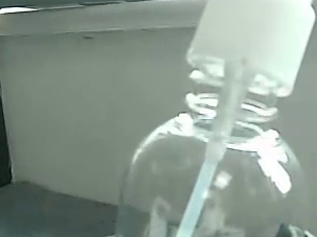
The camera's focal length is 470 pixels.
The depth of the point at (273, 35) is 10.3 centimetres.
The point at (316, 202) lies at roughly 48.8 centimetres from the camera.
Checking the point at (85, 185) against the point at (282, 184), the farther from the camera turns out to be the point at (85, 185).
The camera sees the point at (244, 225) at a depth of 10.4 centimetres.
The camera sees the point at (253, 194) at a depth of 10.5 centimetres.
In camera coordinates, the point at (132, 189) has a depth of 11.5 centimetres.
The distance separating the point at (273, 35) and the point at (85, 185) is roughly 63.4 centimetres.
